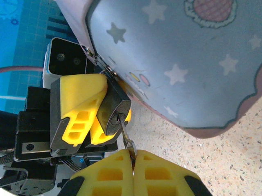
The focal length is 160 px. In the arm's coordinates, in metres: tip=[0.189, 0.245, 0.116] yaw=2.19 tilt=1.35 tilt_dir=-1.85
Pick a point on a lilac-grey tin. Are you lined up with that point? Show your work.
Lilac-grey tin: pixel (196, 61)
Going straight down, the gripper lands at: (260, 160)
Error right in the picture ≈ 0.063 m, after correcting for the viewing angle (in raw pixels, the point is left of the landing spot)
Error up in the picture ≈ 0.024 m
Picture right, in the arm's axes = (cos(yaw), sin(yaw)) = (cos(2.19), sin(2.19)) = (-0.580, 0.814)
Picture up, in the arm's axes = (-sin(yaw), cos(yaw)) = (-0.814, -0.580)
Move = error right · picture right + error up · picture up = 0.063 · (-0.580, 0.814) + 0.024 · (-0.814, -0.580) = (-0.056, 0.037) m
New position = tip + move = (0.189, 0.245) + (-0.056, 0.037) = (0.133, 0.282) m
Length of the move = √((-0.056)² + 0.037²) = 0.067 m
Lined up (within 0.02 m)? 0.067 ≥ 0.02, so no
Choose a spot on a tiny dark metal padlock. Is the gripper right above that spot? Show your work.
Tiny dark metal padlock: pixel (112, 102)
Going straight down, the gripper lands at: (260, 160)
Error right in the picture ≈ -0.005 m
Error up in the picture ≈ 0.036 m
Picture right, in the arm's axes = (cos(yaw), sin(yaw)) = (cos(2.19), sin(2.19)) = (-0.580, 0.814)
Picture up, in the arm's axes = (-sin(yaw), cos(yaw)) = (-0.814, -0.580)
Move = error right · picture right + error up · picture up = -0.005 · (-0.580, 0.814) + 0.036 · (-0.814, -0.580) = (-0.026, -0.025) m
New position = tip + move = (0.189, 0.245) + (-0.026, -0.025) = (0.163, 0.220) m
Length of the move = √((-0.026)² + (-0.025)²) = 0.036 m
Lined up (within 0.02 m)? 0.036 ≥ 0.02, so no
